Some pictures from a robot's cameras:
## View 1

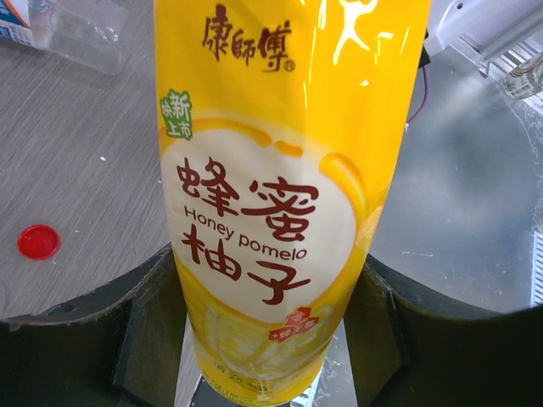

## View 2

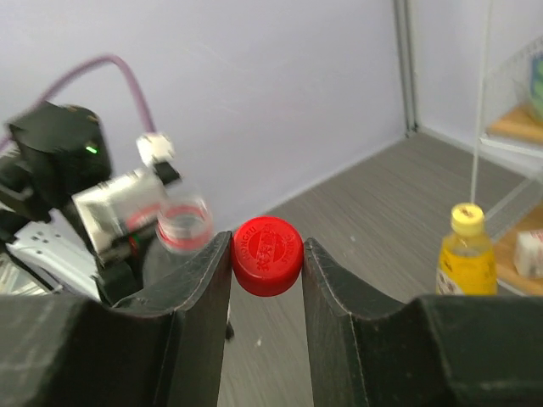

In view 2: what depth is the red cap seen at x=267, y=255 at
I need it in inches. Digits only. 5.1
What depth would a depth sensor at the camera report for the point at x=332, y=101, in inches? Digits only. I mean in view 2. 32.5
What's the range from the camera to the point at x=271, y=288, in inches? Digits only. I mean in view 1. 3.5
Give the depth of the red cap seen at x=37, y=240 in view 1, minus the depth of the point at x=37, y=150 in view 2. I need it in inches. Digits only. 2.5
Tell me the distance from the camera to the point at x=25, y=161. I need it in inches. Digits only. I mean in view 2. 10.0
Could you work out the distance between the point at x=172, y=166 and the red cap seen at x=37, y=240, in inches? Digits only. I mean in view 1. 11.5
